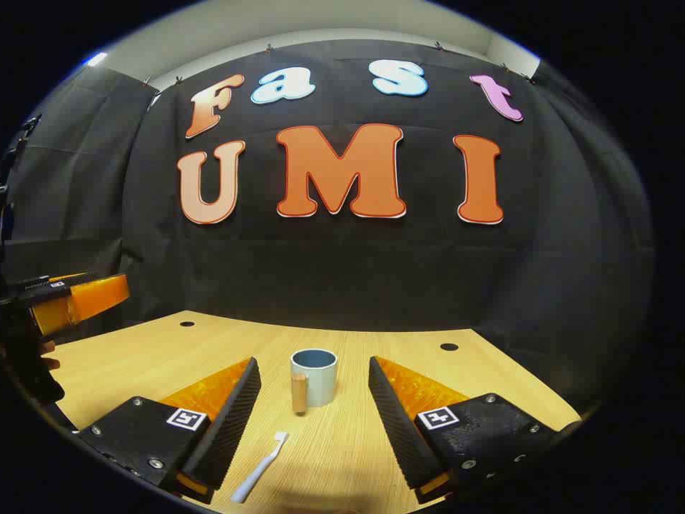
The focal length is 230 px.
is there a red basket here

No.

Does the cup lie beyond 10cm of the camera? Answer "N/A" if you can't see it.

Yes.

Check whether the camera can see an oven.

No.

